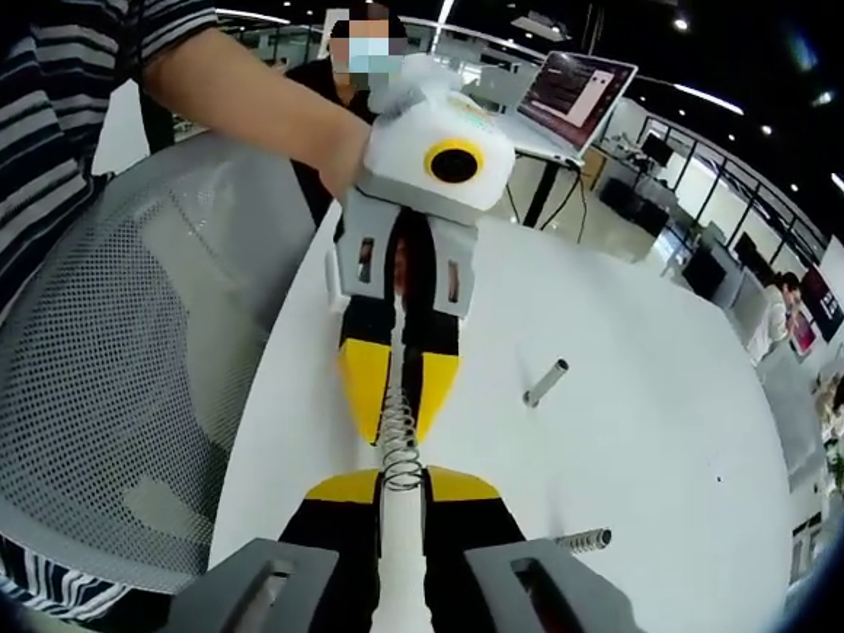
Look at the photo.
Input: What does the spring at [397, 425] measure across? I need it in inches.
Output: 0.6 inches.
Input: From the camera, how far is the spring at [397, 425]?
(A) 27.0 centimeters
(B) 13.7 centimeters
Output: (B) 13.7 centimeters
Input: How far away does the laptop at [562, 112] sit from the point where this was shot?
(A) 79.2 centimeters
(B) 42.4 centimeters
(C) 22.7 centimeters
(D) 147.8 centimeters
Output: (B) 42.4 centimeters
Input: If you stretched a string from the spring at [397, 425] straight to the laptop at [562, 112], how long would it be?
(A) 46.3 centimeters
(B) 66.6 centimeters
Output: (B) 66.6 centimeters
